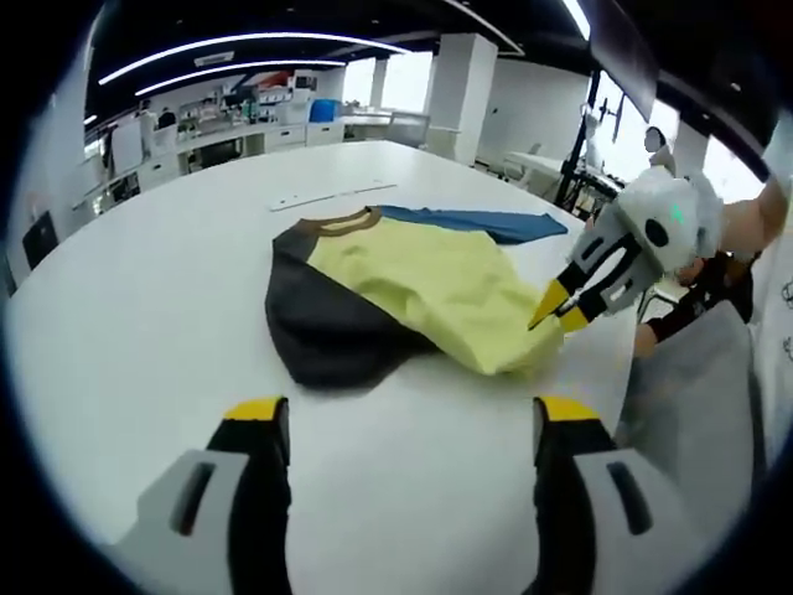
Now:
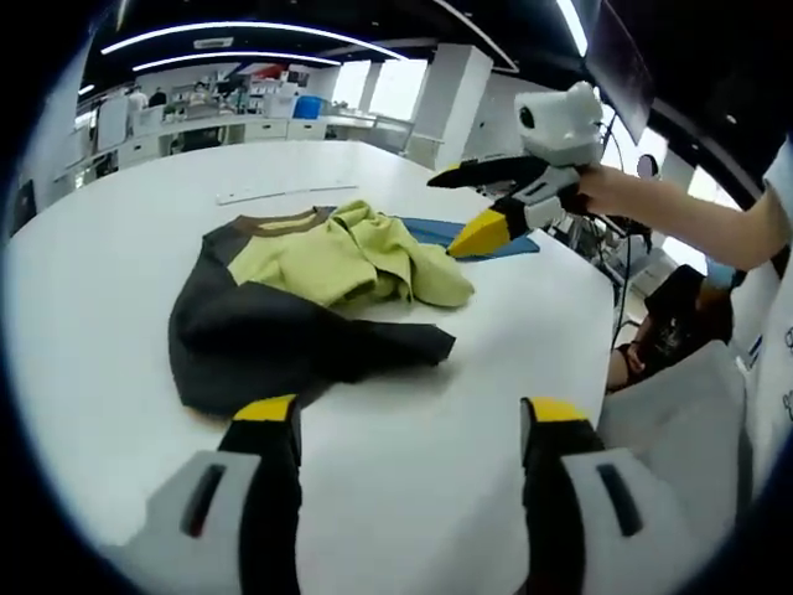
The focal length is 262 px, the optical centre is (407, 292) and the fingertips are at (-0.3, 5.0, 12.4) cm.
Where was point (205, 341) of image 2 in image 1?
[304, 327]
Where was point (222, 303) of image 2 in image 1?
[311, 294]
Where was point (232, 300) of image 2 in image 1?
[319, 292]
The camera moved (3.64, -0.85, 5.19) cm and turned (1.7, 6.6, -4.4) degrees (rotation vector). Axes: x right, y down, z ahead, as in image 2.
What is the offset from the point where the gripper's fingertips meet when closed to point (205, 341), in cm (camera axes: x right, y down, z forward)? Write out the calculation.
In image 1: (304, 327)
Lens distortion: too large to triangulate
Depth ≈ 14.5 cm
Right of the camera ≈ -14.7 cm
Down from the camera ≈ 3.6 cm
Offset = (right, down, depth) - fingertips = (-14.7, 3.6, 14.5) - (-0.3, 5.0, 12.4) = (-14.4, -1.4, 2.1) cm
Between the fingers? no
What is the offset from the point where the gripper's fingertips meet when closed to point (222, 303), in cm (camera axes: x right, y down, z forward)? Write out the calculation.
In image 1: (311, 294)
Lens distortion: too large to triangulate
Depth ≈ 16.1 cm
Right of the camera ≈ -14.0 cm
Down from the camera ≈ 0.8 cm
Offset = (right, down, depth) - fingertips = (-14.0, 0.8, 16.1) - (-0.3, 5.0, 12.4) = (-13.7, -4.2, 3.7) cm
Between the fingers? no
